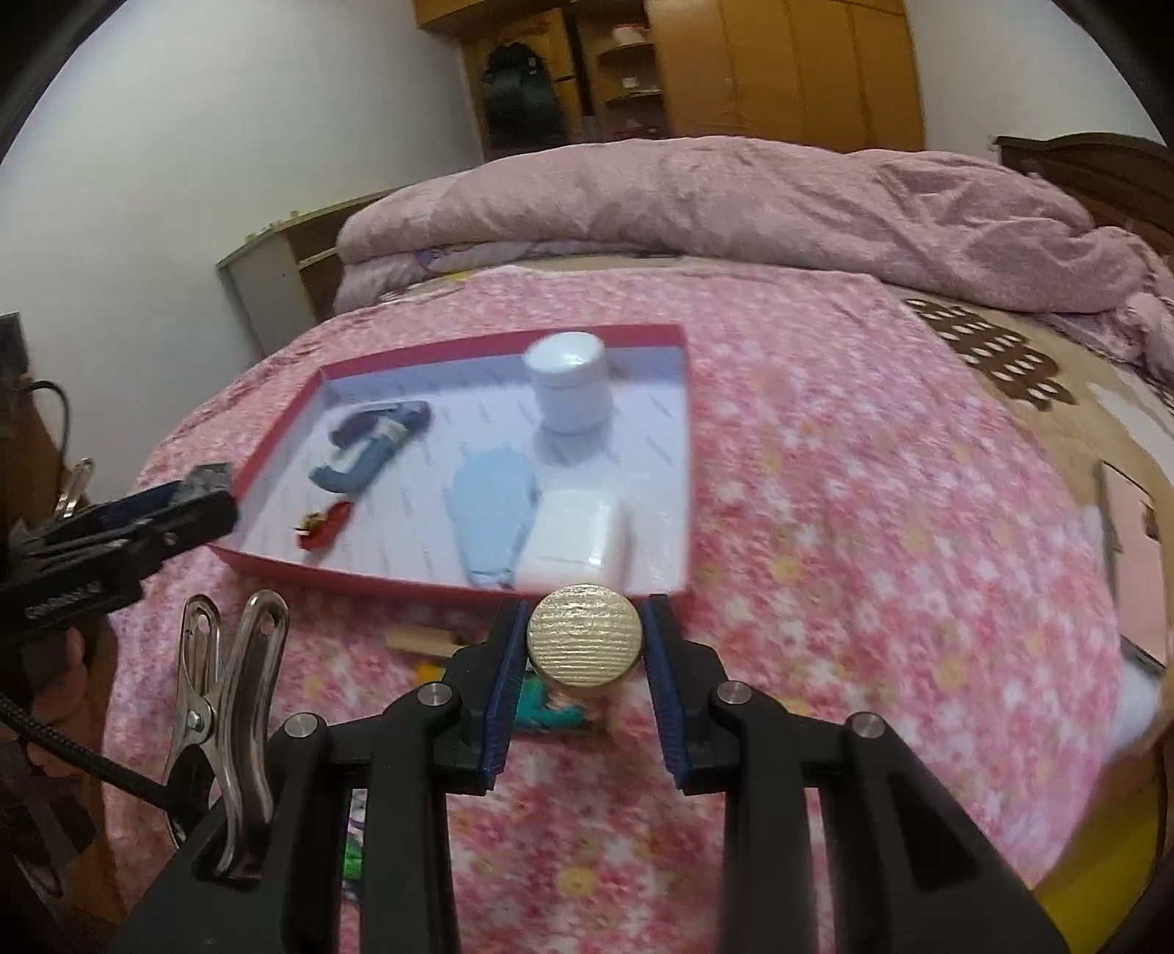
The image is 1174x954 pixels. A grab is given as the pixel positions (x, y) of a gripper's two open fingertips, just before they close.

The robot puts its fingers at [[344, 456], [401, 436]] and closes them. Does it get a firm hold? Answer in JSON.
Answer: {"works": false, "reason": "finger_hits_object"}

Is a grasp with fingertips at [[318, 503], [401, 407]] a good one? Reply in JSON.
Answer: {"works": true}

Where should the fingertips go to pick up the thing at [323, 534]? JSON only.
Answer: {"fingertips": [[321, 460], [430, 431]]}

